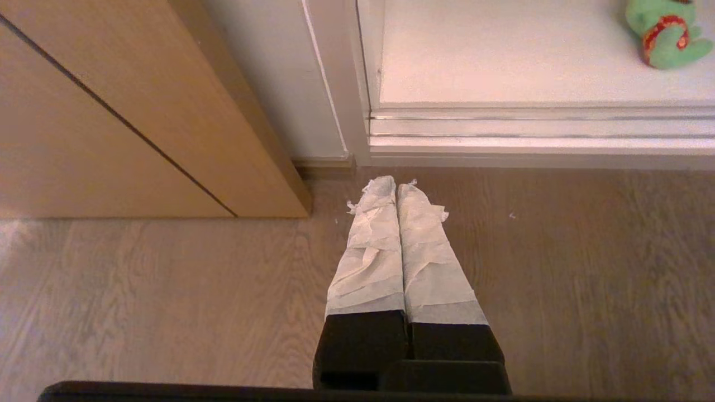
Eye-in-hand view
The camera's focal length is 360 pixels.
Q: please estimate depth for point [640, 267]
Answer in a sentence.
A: The camera sees point [640, 267] at a depth of 65.1 centimetres.
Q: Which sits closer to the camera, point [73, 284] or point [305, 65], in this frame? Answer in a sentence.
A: In this photo, of point [73, 284] and point [305, 65], the one closer to the camera is point [305, 65].
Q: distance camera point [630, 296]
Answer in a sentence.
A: The depth of point [630, 296] is 63.4 centimetres.
